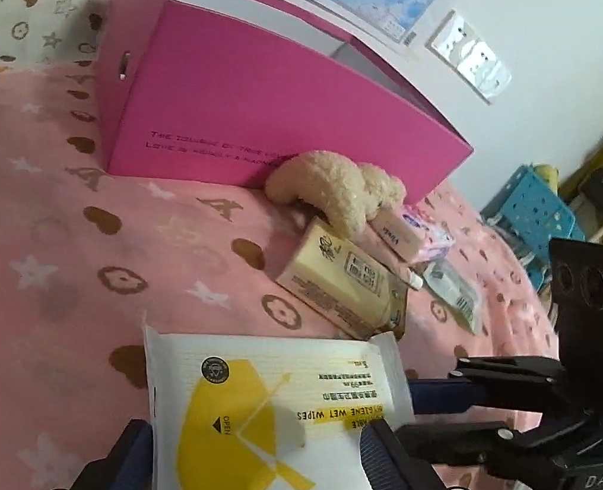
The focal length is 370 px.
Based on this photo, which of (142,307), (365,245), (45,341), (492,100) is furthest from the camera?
(492,100)

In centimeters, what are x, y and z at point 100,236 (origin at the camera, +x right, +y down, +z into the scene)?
(-9.1, -0.8, 15.0)

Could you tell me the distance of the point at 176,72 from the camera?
0.518 ft

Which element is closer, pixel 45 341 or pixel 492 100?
pixel 45 341

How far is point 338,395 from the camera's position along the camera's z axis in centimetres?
14.4

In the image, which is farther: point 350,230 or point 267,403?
point 350,230

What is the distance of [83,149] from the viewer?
0.19 meters

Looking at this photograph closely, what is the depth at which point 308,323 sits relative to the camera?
7.35 inches

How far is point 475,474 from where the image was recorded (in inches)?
6.71

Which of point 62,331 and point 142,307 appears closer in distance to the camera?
point 62,331

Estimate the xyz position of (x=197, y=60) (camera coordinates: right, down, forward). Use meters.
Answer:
(-0.046, -0.092, 0.158)

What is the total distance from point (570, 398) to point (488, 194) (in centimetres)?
92.0

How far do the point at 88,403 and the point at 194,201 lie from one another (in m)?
0.13

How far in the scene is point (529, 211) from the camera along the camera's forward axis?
2.913 feet

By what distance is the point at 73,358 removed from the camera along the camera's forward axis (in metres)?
0.11

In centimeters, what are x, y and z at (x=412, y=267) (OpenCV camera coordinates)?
(9.5, 1.6, 30.3)

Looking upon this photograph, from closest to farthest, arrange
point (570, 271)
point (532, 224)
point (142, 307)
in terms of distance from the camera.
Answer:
point (142, 307), point (570, 271), point (532, 224)

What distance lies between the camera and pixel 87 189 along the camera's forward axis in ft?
0.55

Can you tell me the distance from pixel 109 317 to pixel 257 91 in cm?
13.7

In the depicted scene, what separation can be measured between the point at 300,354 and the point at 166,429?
0.07 m

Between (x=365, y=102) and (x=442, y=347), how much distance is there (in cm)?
17.6

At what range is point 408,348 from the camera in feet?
0.73

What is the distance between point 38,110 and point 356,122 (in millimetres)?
215
